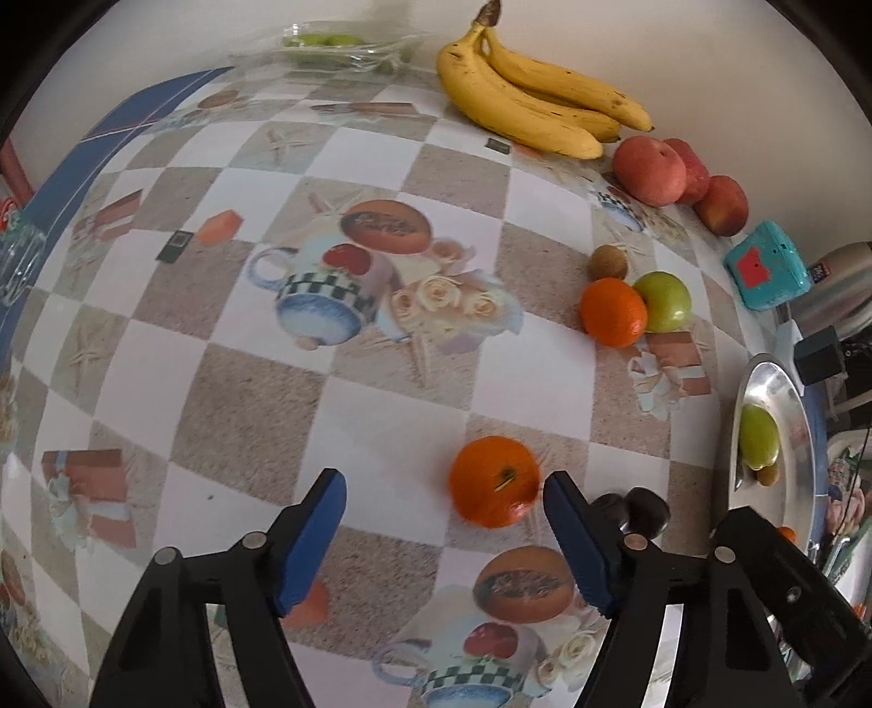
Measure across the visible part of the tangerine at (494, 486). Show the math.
Real size ≈ 3.5 cm
Edge pixels: (494, 435), (494, 528)
Size in the image = 528 − 435 = 93 px
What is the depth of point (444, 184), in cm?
18.8
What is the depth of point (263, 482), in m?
0.122
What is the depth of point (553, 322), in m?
0.174
